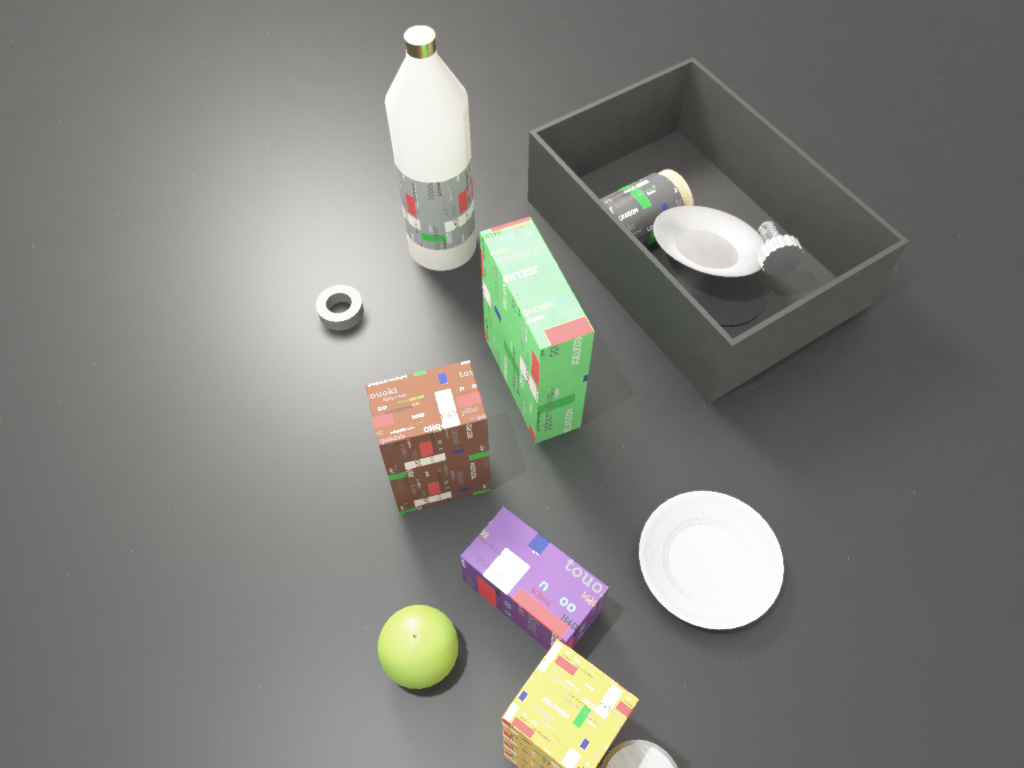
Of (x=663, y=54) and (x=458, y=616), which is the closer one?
(x=458, y=616)

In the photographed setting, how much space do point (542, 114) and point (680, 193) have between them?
0.951ft

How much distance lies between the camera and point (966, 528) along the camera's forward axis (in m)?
0.879

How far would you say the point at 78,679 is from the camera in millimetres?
800

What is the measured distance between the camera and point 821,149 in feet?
3.857

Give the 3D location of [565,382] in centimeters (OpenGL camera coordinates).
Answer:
(5.4, 0.2, -84.1)

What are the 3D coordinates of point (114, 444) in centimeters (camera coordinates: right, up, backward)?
(-44.7, -6.8, -93.2)

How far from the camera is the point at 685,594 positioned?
837mm

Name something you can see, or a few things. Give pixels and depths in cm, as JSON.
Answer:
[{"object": "box", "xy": [564, 714], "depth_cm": 59.3}, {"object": "coaster", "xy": [727, 296], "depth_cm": 103.1}]

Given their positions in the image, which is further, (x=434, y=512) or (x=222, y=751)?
(x=434, y=512)

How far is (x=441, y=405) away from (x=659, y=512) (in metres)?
0.267

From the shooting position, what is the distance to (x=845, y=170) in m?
1.154

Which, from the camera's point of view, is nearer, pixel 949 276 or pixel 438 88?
pixel 438 88

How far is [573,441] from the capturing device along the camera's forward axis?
0.934 metres

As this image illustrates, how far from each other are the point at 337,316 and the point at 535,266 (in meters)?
0.298

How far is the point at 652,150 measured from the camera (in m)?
1.171

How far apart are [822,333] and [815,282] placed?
7.9 cm

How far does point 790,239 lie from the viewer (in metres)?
0.930
